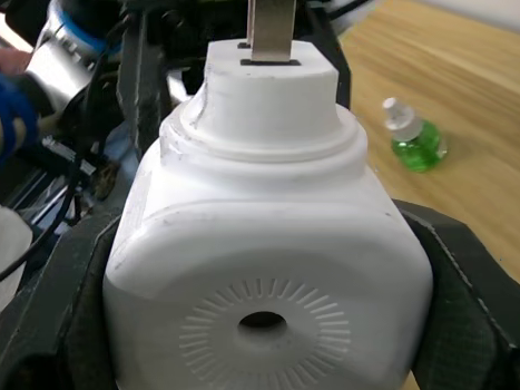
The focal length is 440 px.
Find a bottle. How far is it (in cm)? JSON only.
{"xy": [419, 144], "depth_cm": 39.6}
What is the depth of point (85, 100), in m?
0.304
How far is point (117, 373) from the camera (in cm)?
7.8
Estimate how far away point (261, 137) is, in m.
0.069
